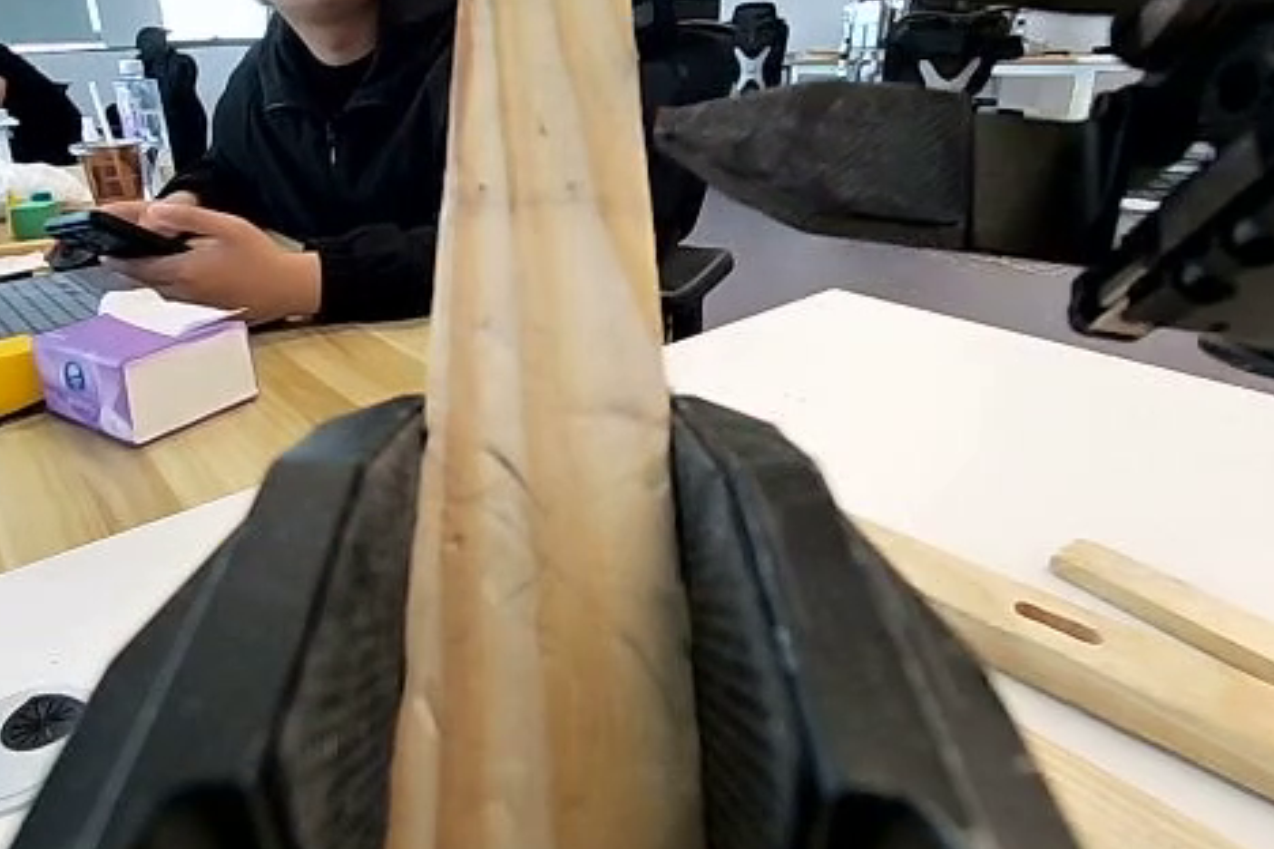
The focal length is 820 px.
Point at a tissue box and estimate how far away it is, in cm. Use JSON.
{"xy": [123, 379], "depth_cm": 53.1}
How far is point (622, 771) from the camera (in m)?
0.07
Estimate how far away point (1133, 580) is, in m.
0.36
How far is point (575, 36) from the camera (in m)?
0.11
